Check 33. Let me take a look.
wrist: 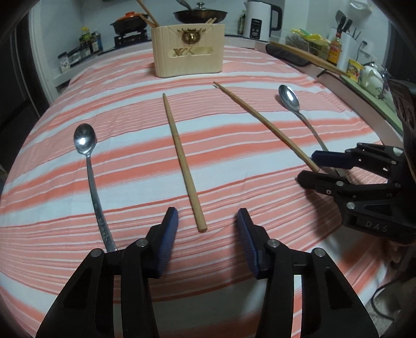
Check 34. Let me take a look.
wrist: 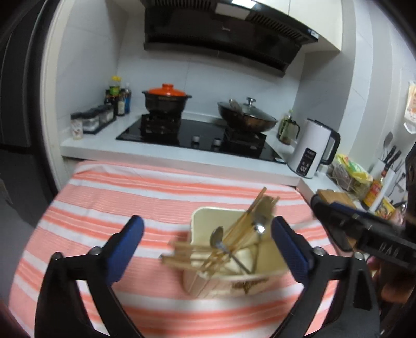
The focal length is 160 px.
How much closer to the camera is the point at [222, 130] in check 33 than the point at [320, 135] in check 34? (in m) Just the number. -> 0.328
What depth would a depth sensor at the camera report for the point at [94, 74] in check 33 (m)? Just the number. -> 0.418
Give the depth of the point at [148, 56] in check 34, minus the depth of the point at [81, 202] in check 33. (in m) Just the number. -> 0.649
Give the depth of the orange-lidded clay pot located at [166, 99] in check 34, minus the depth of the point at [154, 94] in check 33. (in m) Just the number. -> 0.386
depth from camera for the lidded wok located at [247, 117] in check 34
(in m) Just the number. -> 0.639
